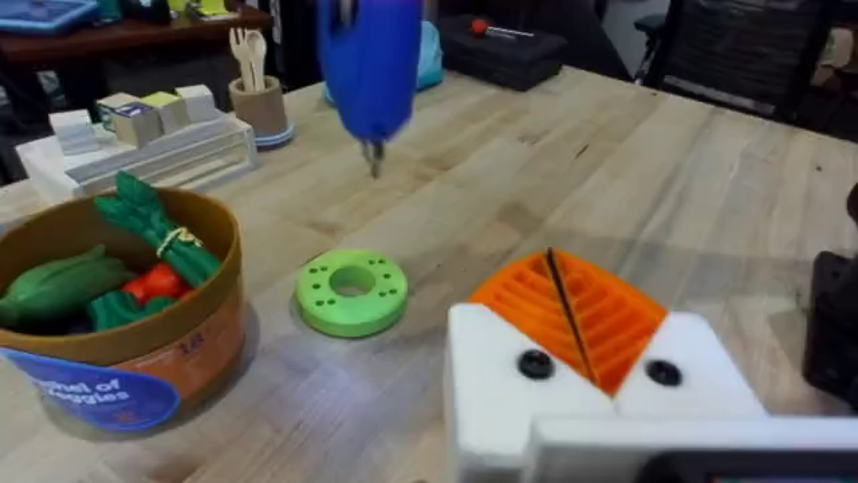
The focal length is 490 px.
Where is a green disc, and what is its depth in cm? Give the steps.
Position in the image: (353, 283)
Opposite edges: (296, 293), (406, 293)
Apparent size = 406 − 296 = 110 px
True size ≈ 8.5 cm
Depth = focal length × true size / apparent size = 490 × 8.5 / 110 = 37.9 cm
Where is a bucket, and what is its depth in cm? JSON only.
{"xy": [129, 374], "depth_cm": 25.5}
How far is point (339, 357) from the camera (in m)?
0.355
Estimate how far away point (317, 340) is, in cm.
36.6
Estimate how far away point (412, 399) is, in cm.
33.2
